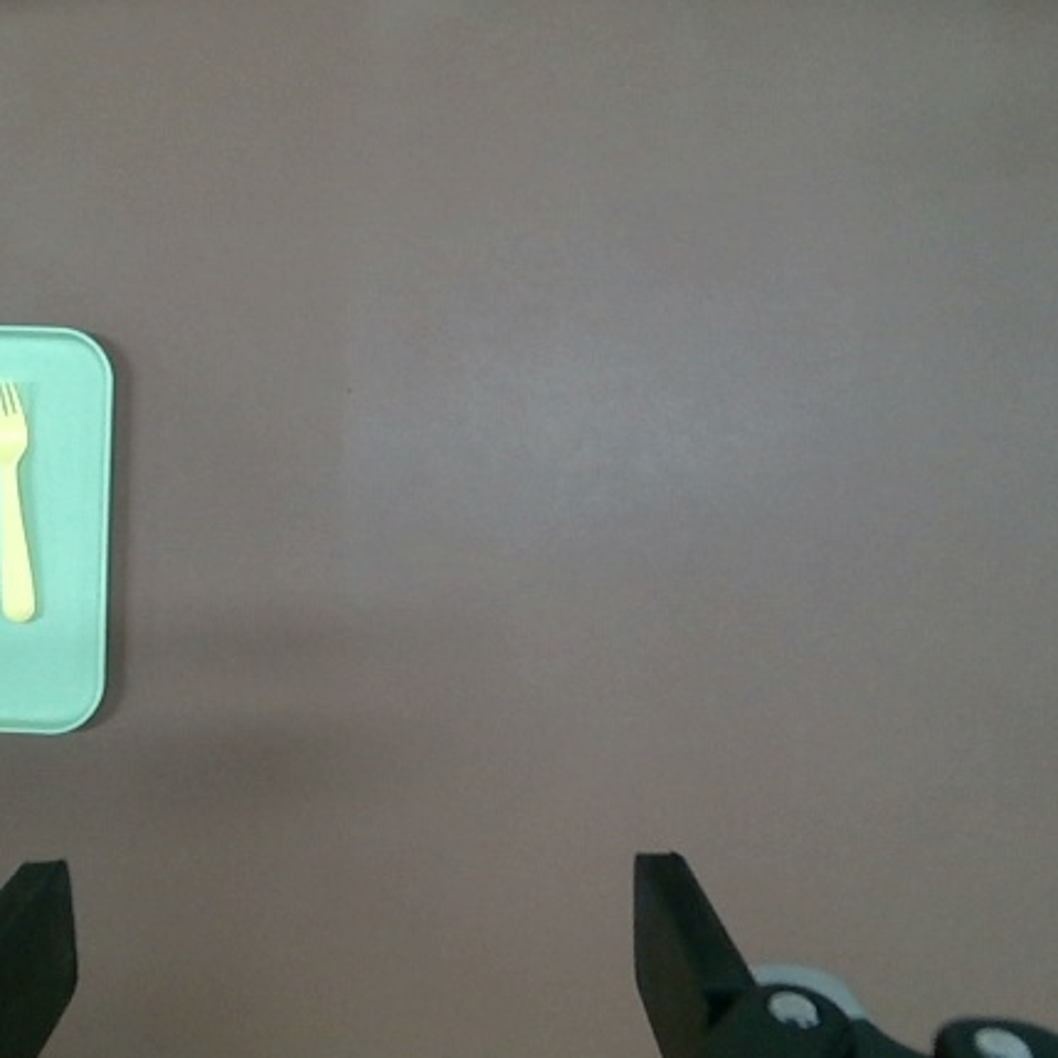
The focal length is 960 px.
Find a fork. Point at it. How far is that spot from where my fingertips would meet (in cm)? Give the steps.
Where the fingertips would meet: pixel (355, 871), depth ≈ 16.4 cm
Fork: pixel (3, 408), depth ≈ 62.7 cm
Ahead = object depth - fingertip depth = 62.7 - 16.4 = 46.3 cm
Right of the fingertips ≈ -26.2 cm
Down from the fingertips ≈ -13.6 cm
Straight-line distance = sqrt(ahead^2 + right^2 + down^2) = sqrt(46.3^2 + (-26.2)^2 + (-13.6)^2) = 54.9 cm
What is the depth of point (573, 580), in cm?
62.6
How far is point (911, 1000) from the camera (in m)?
0.626
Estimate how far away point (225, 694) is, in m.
0.631
